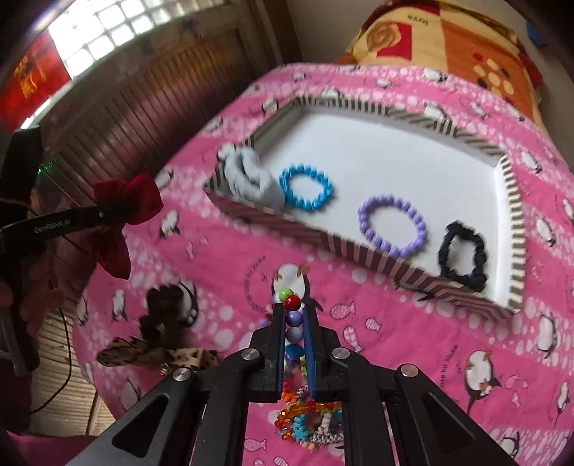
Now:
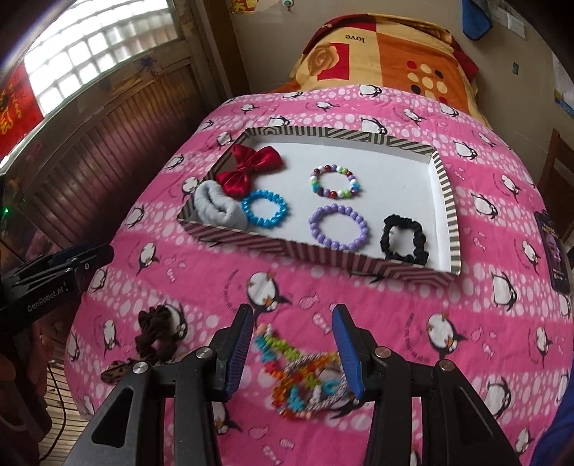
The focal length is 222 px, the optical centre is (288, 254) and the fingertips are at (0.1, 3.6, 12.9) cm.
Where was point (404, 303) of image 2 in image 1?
[449, 333]
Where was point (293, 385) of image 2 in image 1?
[303, 413]
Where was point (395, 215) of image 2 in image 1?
[458, 223]
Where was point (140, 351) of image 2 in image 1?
[144, 332]
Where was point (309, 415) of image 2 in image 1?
[312, 447]
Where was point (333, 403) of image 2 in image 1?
[340, 438]
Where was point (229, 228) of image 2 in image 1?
[261, 206]
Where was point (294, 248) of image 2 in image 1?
[336, 243]
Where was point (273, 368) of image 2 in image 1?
[285, 386]
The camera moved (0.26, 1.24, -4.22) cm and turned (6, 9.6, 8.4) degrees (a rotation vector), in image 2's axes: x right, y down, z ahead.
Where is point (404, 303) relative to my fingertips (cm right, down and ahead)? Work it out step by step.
In image 1: (449, 333)
Lens distortion: too large to triangulate
Depth by eye ≈ 19.4 cm
Right of the camera ≈ 11.4 cm
Down from the camera ≈ 4.9 cm
From the fingertips = (right, down, depth) − fingertips = (11.4, 4.9, 19.4) − (0.1, 3.6, 12.9) = (11.3, 1.3, 6.5) cm
Is that point where the fingertips would close? no
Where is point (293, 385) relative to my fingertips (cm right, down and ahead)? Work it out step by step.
In image 1: (303, 413)
Lens distortion: too large to triangulate
Depth by eye ≈ 15.8 cm
Right of the camera ≈ 0.4 cm
Down from the camera ≈ 10.7 cm
From the fingertips = (right, down, depth) − fingertips = (0.4, 10.7, 15.8) − (0.1, 3.6, 12.9) = (0.3, 7.1, 2.9) cm
Is that point where the fingertips would close? no
